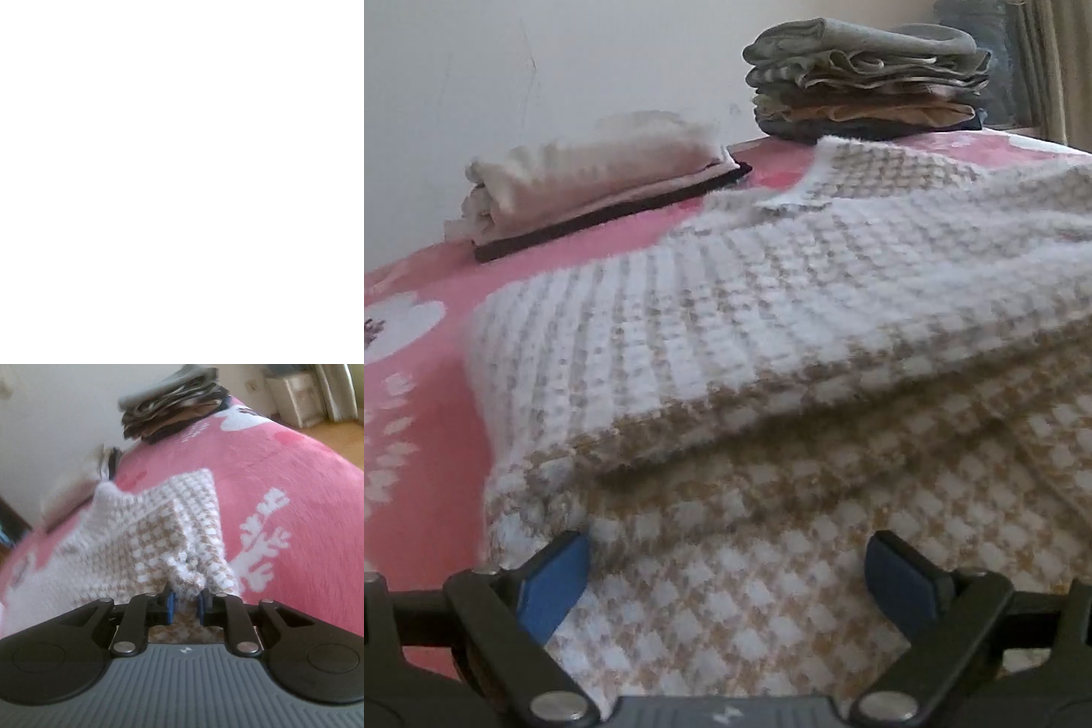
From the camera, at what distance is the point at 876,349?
173 mm

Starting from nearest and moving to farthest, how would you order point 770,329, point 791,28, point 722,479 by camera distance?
1. point 722,479
2. point 770,329
3. point 791,28

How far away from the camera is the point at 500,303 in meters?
0.258

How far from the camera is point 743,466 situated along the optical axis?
161mm

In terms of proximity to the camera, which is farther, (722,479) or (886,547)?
(722,479)

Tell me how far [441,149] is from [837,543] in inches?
57.51

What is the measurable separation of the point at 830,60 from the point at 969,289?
46.0 cm

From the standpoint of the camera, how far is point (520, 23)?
115.1 cm

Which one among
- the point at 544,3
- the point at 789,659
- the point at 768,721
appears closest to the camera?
the point at 768,721

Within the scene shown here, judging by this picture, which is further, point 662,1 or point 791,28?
point 662,1

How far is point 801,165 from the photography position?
56.9cm

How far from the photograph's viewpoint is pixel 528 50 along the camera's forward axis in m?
1.189

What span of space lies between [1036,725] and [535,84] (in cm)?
150.2

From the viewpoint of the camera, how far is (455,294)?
0.438 m

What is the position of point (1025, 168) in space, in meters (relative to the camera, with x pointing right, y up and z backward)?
(0.205, 0.139, -0.331)

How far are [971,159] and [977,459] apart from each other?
43.0 cm

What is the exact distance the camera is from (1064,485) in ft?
0.469

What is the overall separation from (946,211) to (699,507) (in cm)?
22.3

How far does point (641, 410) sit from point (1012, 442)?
118 millimetres

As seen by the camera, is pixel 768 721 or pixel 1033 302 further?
pixel 1033 302

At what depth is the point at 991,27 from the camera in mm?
1211

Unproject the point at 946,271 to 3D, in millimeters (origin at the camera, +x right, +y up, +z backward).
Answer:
(90, 40, -219)

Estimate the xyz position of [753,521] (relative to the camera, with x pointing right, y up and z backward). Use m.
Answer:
(0.007, -0.044, -0.152)
